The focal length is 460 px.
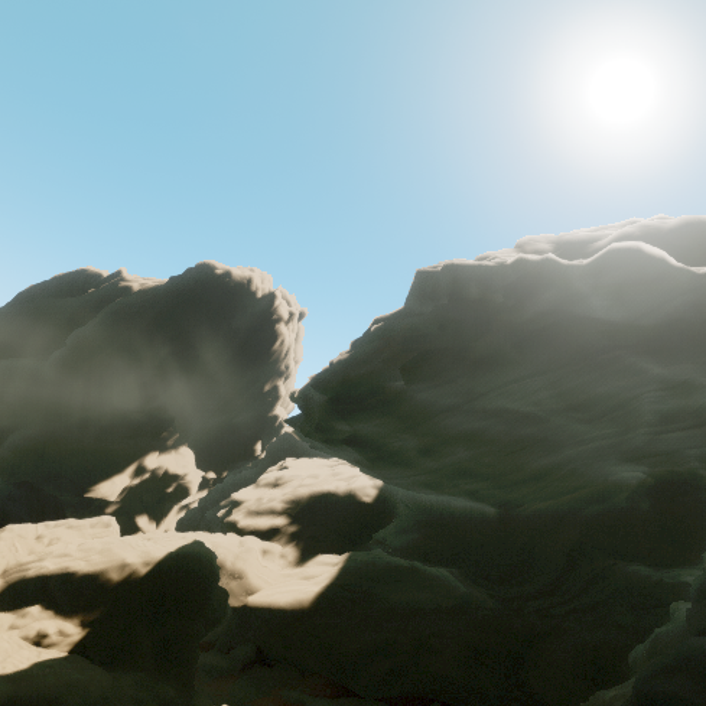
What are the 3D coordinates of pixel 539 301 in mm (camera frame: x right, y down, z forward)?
(5736, -1626, 14437)

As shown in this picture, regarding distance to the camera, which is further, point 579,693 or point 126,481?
point 126,481

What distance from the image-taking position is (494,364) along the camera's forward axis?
14.8 meters

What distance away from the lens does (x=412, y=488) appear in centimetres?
2072

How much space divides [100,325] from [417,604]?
35284 millimetres

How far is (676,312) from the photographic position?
50.3 feet

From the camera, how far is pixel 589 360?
50.7ft

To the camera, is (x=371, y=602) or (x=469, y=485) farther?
(x=371, y=602)

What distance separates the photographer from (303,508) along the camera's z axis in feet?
127

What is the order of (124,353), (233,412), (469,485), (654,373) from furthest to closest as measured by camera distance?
(233,412), (124,353), (469,485), (654,373)

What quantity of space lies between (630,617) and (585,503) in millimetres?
4960

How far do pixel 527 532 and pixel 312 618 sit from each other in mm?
12901

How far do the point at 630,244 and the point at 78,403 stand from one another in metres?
41.0

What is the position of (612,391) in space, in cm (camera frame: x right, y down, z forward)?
(920, 136, 1681)

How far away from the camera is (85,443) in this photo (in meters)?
36.1

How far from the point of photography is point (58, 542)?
16.3m

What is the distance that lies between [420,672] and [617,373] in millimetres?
17153

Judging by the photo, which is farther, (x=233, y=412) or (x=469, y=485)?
(x=233, y=412)

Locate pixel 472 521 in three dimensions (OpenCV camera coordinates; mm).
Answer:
(5772, 8161, 23008)

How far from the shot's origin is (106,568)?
1471 centimetres

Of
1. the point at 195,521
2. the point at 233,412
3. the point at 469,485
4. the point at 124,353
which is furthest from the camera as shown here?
the point at 195,521

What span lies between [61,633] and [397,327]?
526 inches

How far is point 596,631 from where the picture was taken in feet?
69.3
